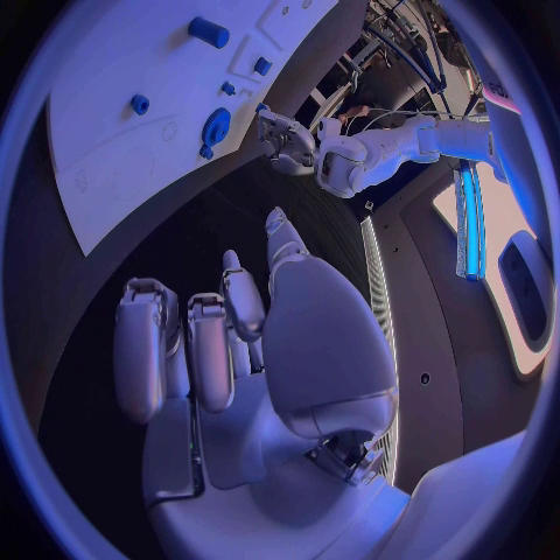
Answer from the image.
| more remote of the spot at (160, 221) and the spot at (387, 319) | the spot at (387, 319) |
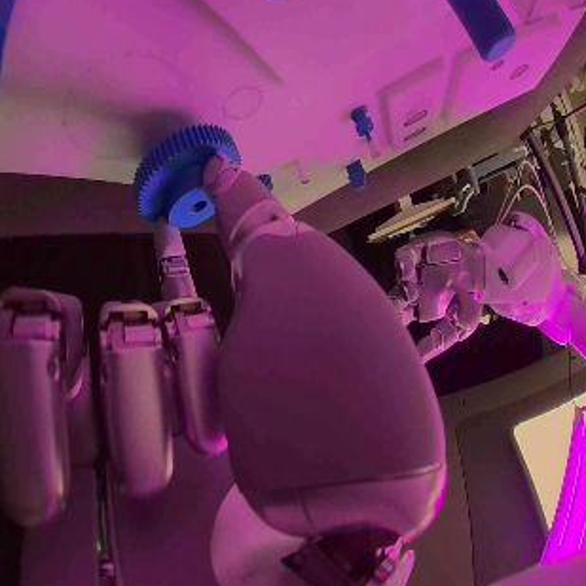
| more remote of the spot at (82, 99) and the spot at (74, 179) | the spot at (74, 179) |
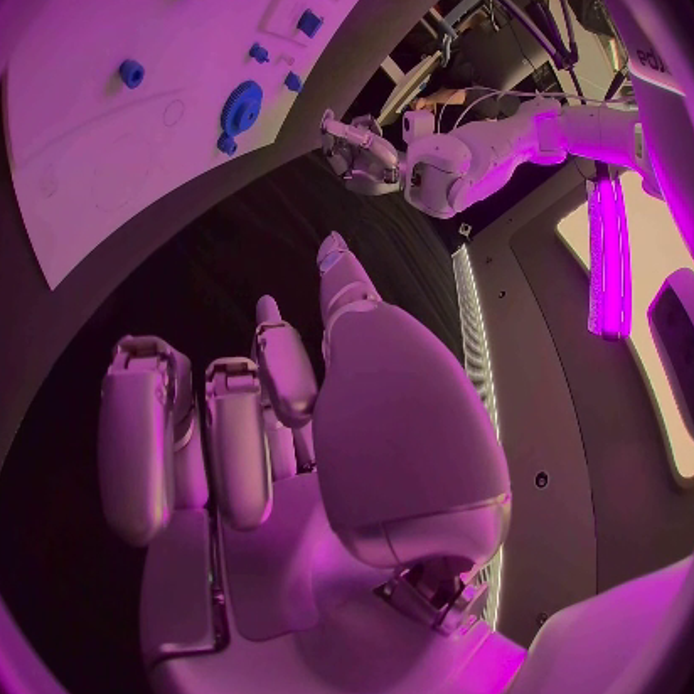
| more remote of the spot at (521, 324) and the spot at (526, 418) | the spot at (521, 324) |
